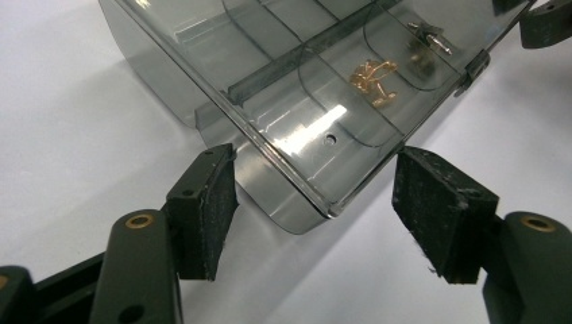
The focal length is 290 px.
Question: In this image, which is closer: pixel x=352, y=22 or pixel x=142, y=69?
Answer: pixel x=142, y=69

Question: Hey, which is nearer the camera, pixel x=263, y=231 or pixel x=421, y=188?
Answer: pixel x=421, y=188

Question: How far away from the viewer does pixel x=157, y=95 sit? In centimeters, please. No need to be exact. Number only.
Answer: 14

Question: How far away from the viewer does pixel x=246, y=259 sit? In centimeters, please. No need to be exact. Number only.
Answer: 12

